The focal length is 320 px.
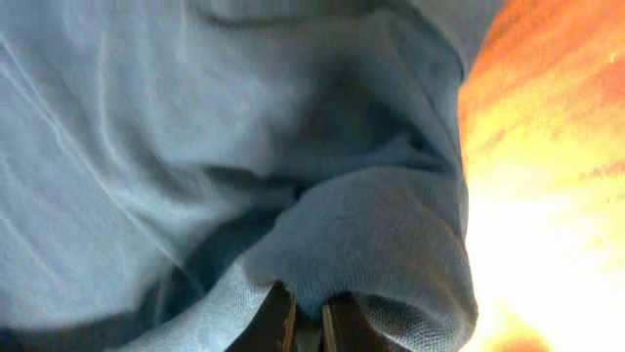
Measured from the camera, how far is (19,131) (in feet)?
0.909

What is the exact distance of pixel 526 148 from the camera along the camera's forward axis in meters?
0.164

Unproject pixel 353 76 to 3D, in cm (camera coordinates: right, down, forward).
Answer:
(2.4, -5.4, 17.6)

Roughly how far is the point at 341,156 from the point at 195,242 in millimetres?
137

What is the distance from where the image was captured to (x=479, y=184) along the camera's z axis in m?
0.175

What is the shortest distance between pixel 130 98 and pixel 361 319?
0.740ft

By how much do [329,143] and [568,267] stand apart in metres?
0.149

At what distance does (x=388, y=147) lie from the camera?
0.178 meters

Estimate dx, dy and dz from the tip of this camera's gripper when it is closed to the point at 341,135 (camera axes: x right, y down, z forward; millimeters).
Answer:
(19, -58, 93)

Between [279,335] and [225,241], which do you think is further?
[225,241]

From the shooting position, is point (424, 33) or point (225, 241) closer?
point (424, 33)

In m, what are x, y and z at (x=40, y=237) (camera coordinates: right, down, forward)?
(-0.266, 0.062, 0.311)

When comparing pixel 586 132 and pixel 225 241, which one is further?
pixel 225 241

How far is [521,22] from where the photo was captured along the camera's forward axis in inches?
5.92

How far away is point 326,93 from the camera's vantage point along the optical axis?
184 mm

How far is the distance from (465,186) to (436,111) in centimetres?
4.5

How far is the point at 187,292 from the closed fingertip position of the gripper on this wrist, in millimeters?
208

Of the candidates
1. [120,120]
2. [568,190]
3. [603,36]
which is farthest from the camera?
[120,120]

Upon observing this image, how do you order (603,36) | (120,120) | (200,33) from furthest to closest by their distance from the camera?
(120,120) → (200,33) → (603,36)

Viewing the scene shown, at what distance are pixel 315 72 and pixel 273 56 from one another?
0.027 metres

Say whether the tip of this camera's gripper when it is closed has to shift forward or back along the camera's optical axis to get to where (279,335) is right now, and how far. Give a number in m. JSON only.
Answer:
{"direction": "back", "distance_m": 0.037}

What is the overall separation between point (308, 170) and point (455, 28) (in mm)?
110

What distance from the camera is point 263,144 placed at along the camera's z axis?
0.204 meters

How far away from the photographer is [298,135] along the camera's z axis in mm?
196

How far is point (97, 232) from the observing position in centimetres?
28.6

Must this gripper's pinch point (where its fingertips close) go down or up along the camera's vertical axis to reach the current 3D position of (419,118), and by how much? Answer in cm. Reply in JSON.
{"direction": "up", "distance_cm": 6.4}

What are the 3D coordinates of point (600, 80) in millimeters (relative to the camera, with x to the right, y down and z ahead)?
(136, -44, 147)
